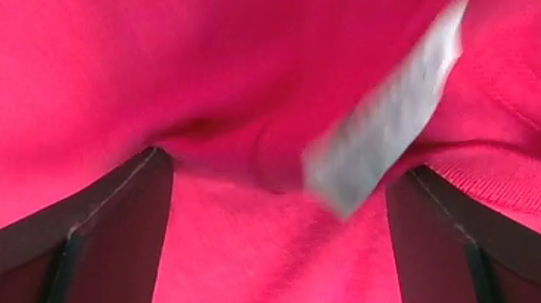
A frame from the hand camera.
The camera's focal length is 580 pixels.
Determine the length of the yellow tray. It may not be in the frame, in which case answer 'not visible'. not visible
Locate a small white tag and estimate the distance from the camera (inches). It may not be in the frame, in which case answer 'not visible'. (386, 116), 5.1 inches
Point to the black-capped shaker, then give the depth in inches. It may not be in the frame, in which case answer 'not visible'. not visible
